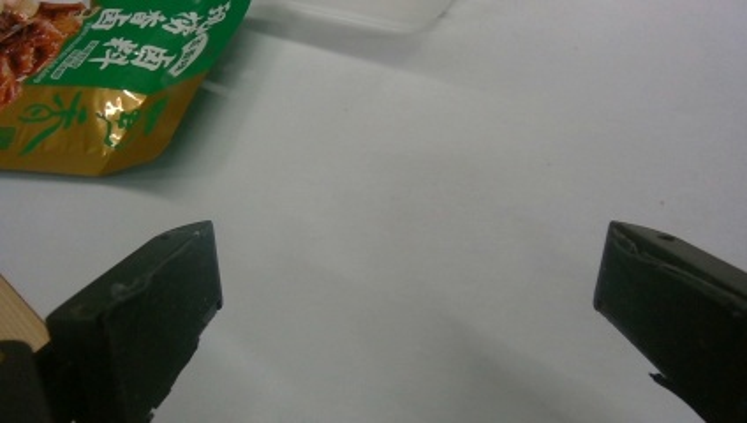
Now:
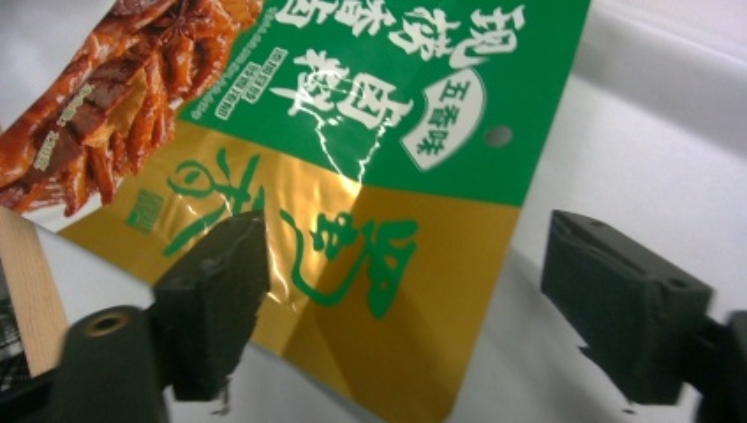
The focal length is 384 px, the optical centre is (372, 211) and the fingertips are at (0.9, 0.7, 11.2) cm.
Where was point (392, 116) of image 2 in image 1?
[165, 63]
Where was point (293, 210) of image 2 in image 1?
[104, 112]
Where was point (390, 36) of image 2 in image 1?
[163, 26]
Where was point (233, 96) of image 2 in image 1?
[63, 67]
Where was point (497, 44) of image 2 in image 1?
[217, 19]
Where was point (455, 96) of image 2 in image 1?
[195, 44]
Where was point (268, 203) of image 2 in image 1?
[88, 112]
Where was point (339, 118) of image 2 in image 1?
[131, 67]
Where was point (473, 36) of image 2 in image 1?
[208, 19]
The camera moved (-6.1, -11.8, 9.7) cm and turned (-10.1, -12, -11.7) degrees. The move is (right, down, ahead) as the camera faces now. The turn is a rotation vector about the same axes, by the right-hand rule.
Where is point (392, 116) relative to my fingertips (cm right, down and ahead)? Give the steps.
Match in image 1: (165, 63)
Lens distortion: small
Corrected for the turn = (165, 63) rotated by (10.1, 12, 11.7) degrees = (285, -38)
Parallax in y = -38 − 116 = -154 px
Pixels from centre = -38 − 211 = -249 px
Depth = (focal length × move down − pixels from centre × move ahead) / parallax = (384 × (-11.8) − (-249) × 9.7) / (-154) = (-4531.2 − (-2415.3)) / (-154) = -2115.9 / (-154) = 13.7 cm
Right of the camera = (x − centre x) × depth / focal length = (392 − 372) × 13.7 / 384 = 0.7 cm
Down from the camera = (y − centre y) × depth / focal length = (116 − 211) × 13.7 / 384 = -3.4 cm
Offset = (right, down, depth) − fingertips = (0.7, -3.4, 13.7) − (0.9, 0.7, 11.2) = (-0.2, -4.1, 2.5) cm
If I closed now, would that point be between the fingertips? no
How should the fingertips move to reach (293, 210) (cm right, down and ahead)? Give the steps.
Match in image 1: (104, 112)
Lens distortion: small
Corrected for the turn = (104, 112) rotated by (10.1, 12, 11.7) degrees = (225, 8)
Parallax in y = 8 − 210 = -202 px
Pixels from centre = 8 − 211 = -203 px
Depth = (focal length × move down − pixels from centre × move ahead) / parallax = (384 × (-11.8) − (-203) × 9.7) / (-202) = (-4531.2 − (-1969.1)) / (-202) = -2562.1 / (-202) = 12.7 cm
Right of the camera = (x − centre x) × depth / focal length = (293 − 372) × 12.7 / 384 = -2.6 cm
Down from the camera = (y − centre y) × depth / focal length = (210 − 211) × 12.7 / 384 = 0.0 cm
Offset = (right, down, depth) − fingertips = (-2.6, 0.0, 12.7) − (0.9, 0.7, 11.2) = (-3.5, -0.7, 1.5) cm
If I closed now, would that point be between the fingertips? no
